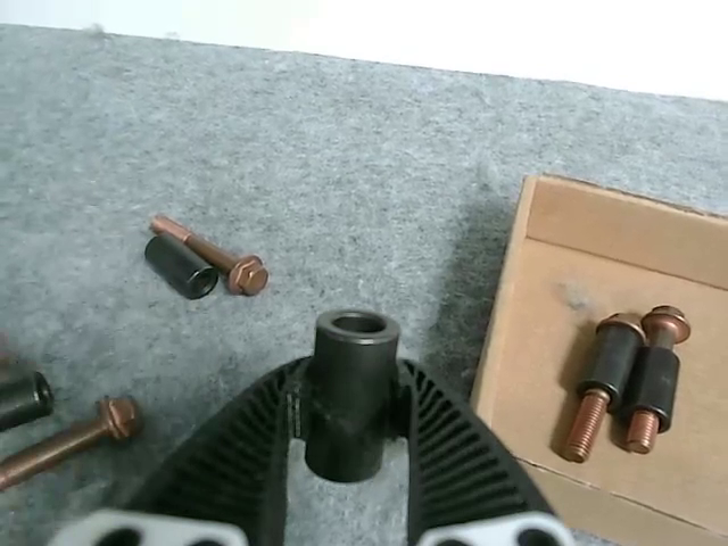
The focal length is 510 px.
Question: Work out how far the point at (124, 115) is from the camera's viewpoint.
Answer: 13.3 in

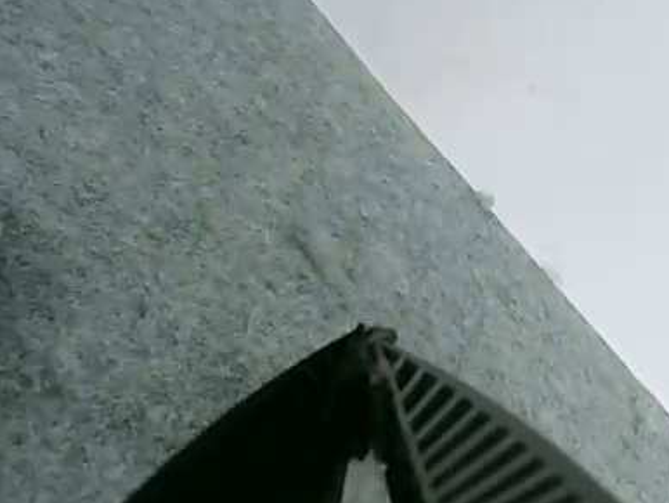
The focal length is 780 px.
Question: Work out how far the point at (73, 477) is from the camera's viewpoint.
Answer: 8.1 in

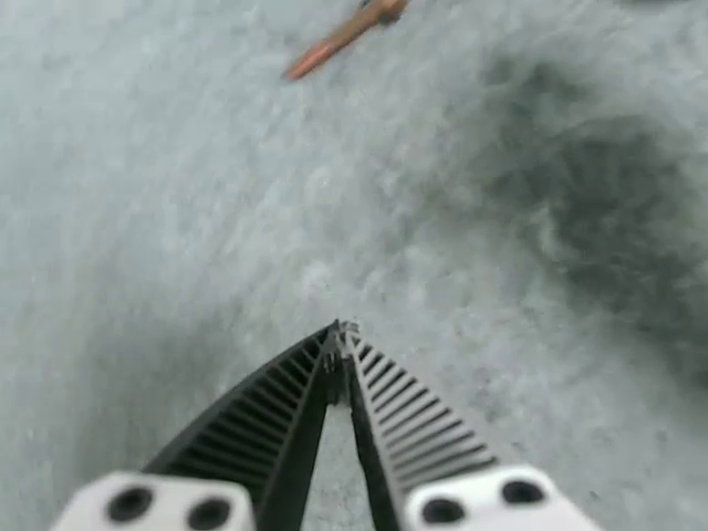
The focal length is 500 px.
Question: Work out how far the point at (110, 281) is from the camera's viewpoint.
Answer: 12.5 in

